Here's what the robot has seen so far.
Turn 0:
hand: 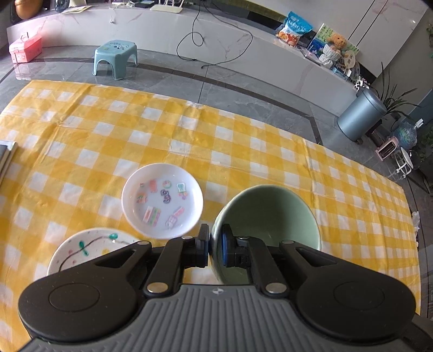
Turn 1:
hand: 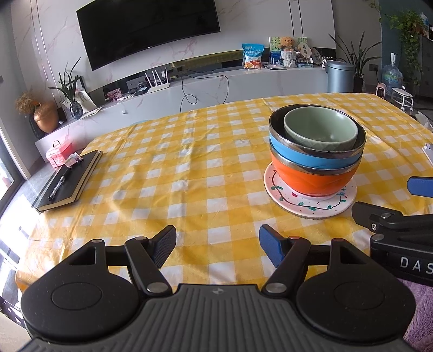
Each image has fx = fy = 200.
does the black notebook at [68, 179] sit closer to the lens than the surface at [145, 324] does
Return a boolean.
False
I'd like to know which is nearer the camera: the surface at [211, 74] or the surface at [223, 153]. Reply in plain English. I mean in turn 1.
Closer: the surface at [223, 153]
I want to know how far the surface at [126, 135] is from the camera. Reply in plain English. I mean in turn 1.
0.592 m.
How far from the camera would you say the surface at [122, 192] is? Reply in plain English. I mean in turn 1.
Its depth is about 0.363 m.
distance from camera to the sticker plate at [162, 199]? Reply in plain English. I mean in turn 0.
Maybe 0.241 m.
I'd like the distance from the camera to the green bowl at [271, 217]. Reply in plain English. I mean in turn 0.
I'd estimate 0.177 m.
